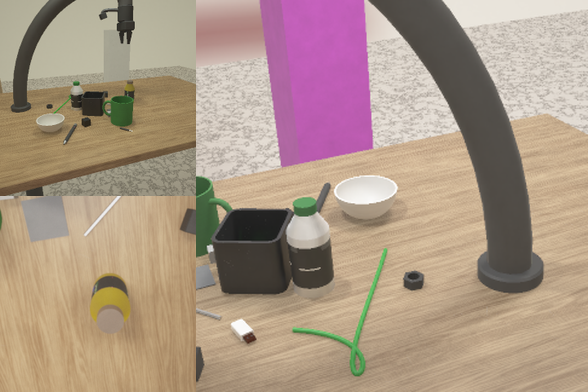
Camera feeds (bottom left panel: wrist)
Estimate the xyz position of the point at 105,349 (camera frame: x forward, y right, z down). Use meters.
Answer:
(0.446, 0.013, 0.089)

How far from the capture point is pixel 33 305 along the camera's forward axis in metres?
0.425

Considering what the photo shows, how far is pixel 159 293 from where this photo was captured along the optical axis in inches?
16.18

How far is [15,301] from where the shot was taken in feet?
1.389

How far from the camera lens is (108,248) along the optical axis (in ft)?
1.285

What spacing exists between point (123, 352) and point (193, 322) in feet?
0.387

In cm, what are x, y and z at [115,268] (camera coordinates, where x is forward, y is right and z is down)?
(40.1, 2.5, -3.6)

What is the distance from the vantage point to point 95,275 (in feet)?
1.329

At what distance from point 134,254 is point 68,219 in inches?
4.03

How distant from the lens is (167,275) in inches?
15.80

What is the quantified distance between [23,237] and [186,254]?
0.231 meters

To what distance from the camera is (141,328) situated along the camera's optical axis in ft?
1.412

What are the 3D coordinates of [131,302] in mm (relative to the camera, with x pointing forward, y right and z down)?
(417, 50, 13)

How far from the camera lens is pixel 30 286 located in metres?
0.414

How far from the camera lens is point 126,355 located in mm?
447
